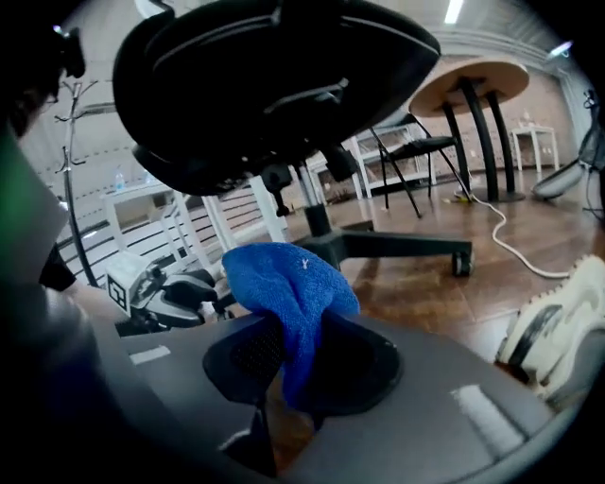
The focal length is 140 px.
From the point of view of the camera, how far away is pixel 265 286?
0.093 m

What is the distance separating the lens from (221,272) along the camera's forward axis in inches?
23.36

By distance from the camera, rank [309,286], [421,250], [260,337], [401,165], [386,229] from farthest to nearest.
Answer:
[401,165], [386,229], [421,250], [309,286], [260,337]

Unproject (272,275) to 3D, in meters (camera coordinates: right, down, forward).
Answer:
(-0.022, 0.026, 0.099)

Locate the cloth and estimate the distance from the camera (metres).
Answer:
(288,284), 0.097 metres

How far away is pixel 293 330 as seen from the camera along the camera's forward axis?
0.085 m

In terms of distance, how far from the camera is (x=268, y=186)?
0.296 meters

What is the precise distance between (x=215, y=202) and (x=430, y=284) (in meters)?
1.301

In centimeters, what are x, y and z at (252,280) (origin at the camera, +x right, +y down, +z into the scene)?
(-3.6, 2.9, 9.6)

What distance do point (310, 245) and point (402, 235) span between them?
20.2cm

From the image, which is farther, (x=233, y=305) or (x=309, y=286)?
(x=233, y=305)

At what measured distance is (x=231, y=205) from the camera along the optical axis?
269.7 centimetres

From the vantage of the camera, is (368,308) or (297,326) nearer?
(297,326)

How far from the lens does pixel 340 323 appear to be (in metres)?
0.076

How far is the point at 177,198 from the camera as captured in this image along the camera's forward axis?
847 mm

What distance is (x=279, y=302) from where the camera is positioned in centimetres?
8.8

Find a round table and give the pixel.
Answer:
(474, 85)

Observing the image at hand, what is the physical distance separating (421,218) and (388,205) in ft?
1.443

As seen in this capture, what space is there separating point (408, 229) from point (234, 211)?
2.959 meters
